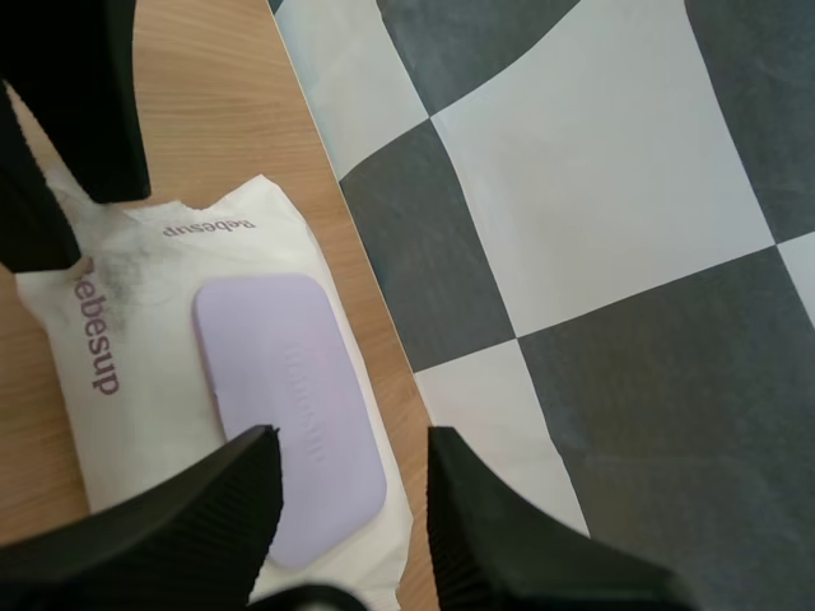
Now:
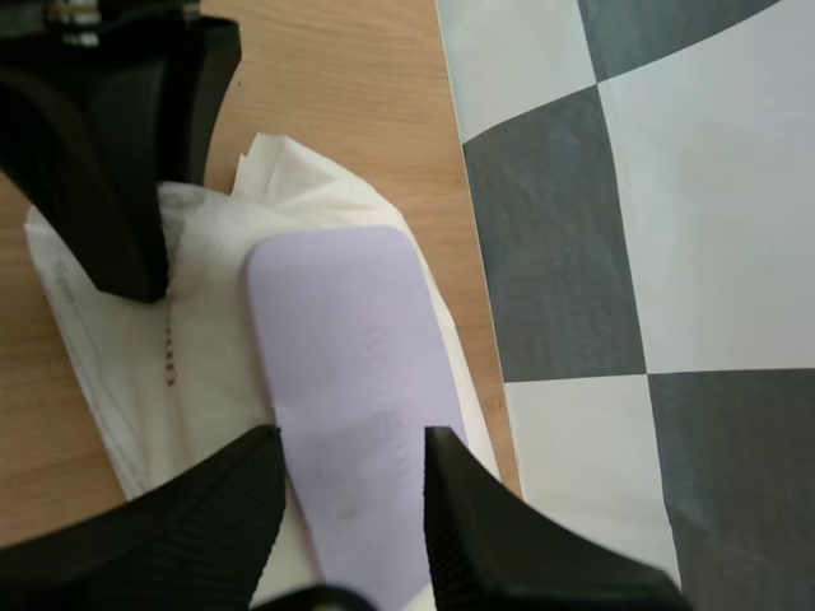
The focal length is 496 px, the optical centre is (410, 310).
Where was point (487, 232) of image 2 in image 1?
[373, 250]
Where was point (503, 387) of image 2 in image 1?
[413, 377]
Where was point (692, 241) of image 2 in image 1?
[522, 227]
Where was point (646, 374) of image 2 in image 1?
[516, 339]
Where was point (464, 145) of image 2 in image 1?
[340, 182]
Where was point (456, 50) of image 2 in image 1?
[318, 105]
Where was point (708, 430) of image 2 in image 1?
[565, 371]
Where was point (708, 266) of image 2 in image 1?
[536, 244]
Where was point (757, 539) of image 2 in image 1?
[611, 444]
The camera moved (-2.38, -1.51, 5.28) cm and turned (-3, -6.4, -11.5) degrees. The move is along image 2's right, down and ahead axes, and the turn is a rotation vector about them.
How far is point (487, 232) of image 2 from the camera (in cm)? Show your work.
Match in image 1: (373, 250)
Lens distortion: small
With the camera's turn undone = (373, 250) rotated by (3, 6.4, 11.5) degrees = (443, 223)
Shift in x = 443 - 487 = -44 px
Pixels from centre = 443 - 410 = 33 px
Depth = (focal length · move right - pixels from centre · move ahead) / shift = (496 · (-2.38) - 33 · 5.28) / (-44) = (-1180.48 - 174.24) / (-44) = -1354.72 / (-44) = 30.8 cm
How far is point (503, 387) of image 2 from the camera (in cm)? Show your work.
Match in image 1: (413, 377)
Lens distortion: small
With the camera's turn undone = (413, 377) rotated by (3, 6.4, 11.5) degrees = (457, 356)
Shift in x = 457 - 503 = -46 px
Pixels from centre = 457 - 410 = 47 px
Depth = (focal length · move right - pixels from centre · move ahead) / shift = (496 · (-2.38) - 47 · 5.28) / (-46) = (-1180.48 - 248.16) / (-46) = -1428.64 / (-46) = 31.1 cm
